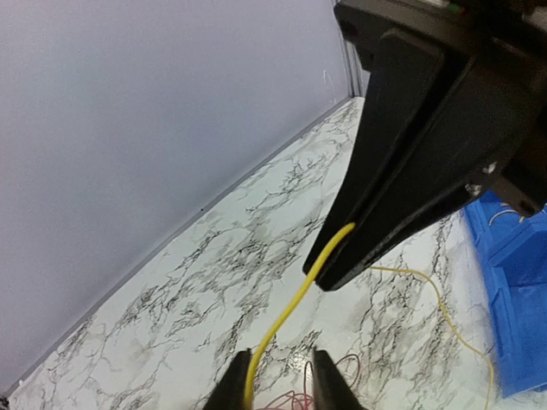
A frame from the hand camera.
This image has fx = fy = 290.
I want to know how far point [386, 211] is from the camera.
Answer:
7.5 centimetres
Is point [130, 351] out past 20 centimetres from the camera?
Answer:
Yes
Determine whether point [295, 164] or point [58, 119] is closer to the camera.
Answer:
Point [58, 119]
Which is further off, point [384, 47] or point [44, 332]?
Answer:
Point [44, 332]
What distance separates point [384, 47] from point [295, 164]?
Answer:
51.5 centimetres
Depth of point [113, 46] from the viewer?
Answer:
35.5 centimetres
